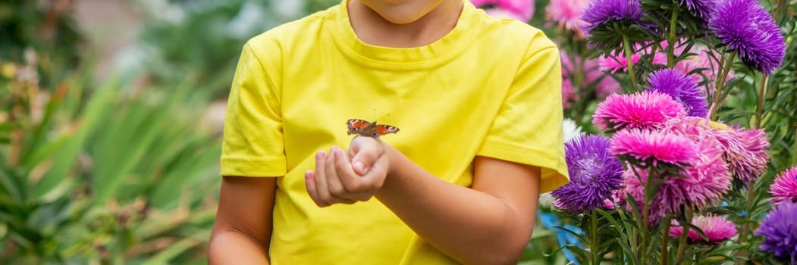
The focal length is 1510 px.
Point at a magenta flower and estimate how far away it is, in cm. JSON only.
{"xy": [636, 110], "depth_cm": 151.3}
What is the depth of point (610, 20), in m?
1.69
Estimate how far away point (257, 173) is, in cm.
169.8
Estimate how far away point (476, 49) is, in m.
1.69
